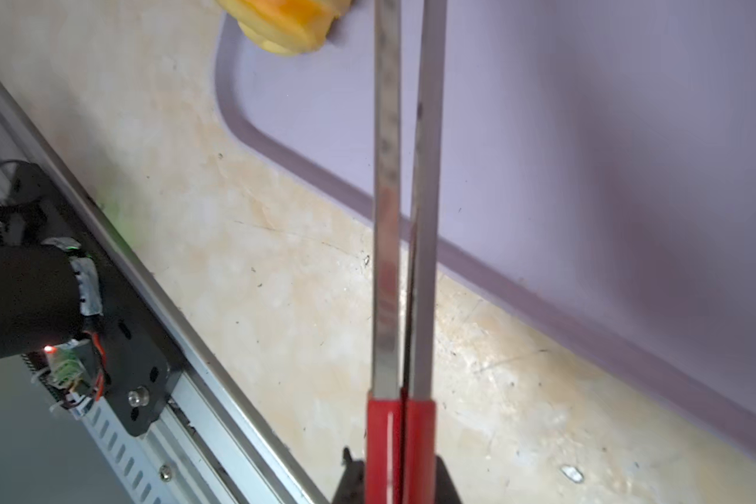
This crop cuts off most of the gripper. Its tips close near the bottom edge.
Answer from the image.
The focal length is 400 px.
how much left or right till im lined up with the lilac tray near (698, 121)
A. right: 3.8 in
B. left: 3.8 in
A. right: 3.8 in

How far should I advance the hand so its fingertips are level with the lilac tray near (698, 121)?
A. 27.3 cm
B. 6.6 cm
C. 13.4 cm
B. 6.6 cm

